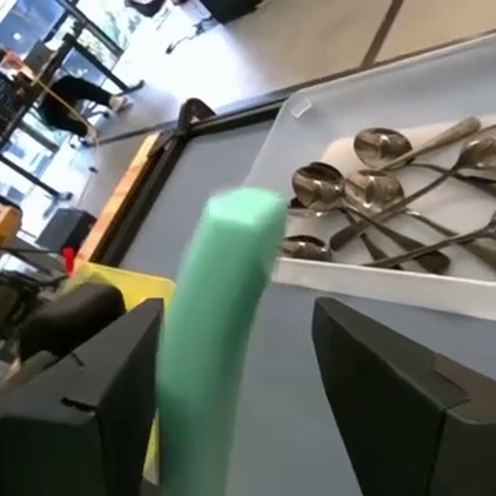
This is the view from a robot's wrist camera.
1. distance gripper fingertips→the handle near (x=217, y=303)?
25 mm
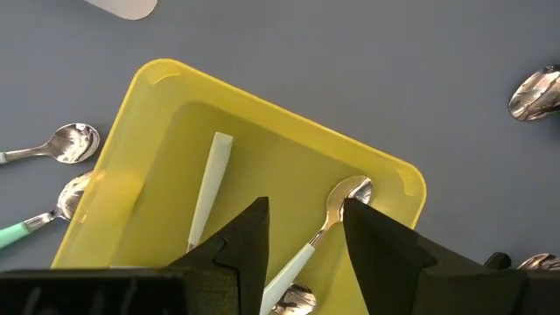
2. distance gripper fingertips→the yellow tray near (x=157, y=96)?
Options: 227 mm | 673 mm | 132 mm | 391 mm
132 mm
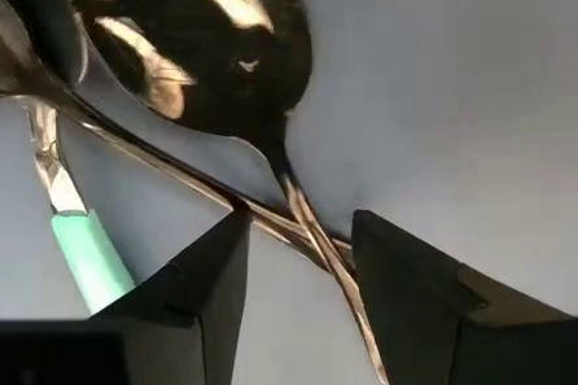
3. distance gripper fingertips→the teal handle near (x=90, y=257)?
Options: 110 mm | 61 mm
61 mm
